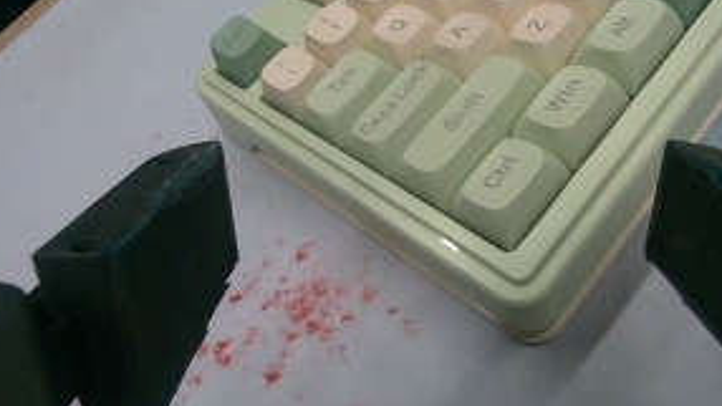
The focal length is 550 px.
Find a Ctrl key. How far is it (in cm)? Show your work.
Pixel: (513, 187)
Edges: (478, 232), (540, 149)
Apparent size = √((540 − 478)² + (232 − 149)²) = 104 px
True size ≈ 2.2 cm
Depth = focal length × true size ÷ apparent size = 550 × 2.2 ÷ 104 = 11.6 cm
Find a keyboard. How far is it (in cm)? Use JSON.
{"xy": [463, 76], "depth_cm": 14.1}
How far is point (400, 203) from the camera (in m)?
0.130
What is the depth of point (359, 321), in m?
0.146
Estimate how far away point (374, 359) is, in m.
0.138
